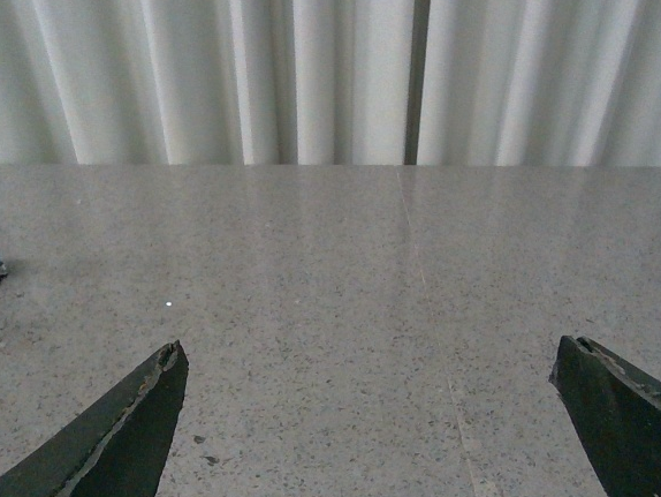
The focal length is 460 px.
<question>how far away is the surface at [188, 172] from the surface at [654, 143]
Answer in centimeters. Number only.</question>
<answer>68.5</answer>
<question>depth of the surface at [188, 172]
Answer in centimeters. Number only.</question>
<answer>65.3</answer>
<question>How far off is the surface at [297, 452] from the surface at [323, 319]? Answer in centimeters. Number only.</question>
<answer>12.1</answer>
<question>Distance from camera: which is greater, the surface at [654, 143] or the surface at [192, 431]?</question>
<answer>surface at [654, 143]</answer>
